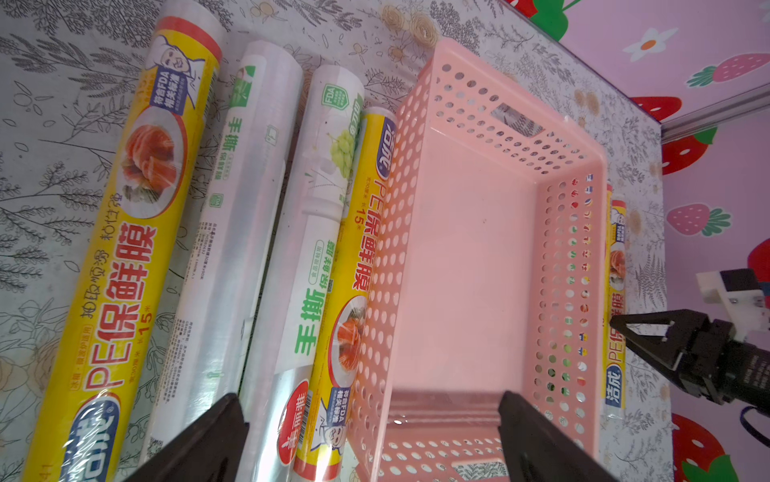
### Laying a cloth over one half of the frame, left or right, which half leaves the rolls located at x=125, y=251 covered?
left

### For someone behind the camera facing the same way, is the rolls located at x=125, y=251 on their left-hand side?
yes

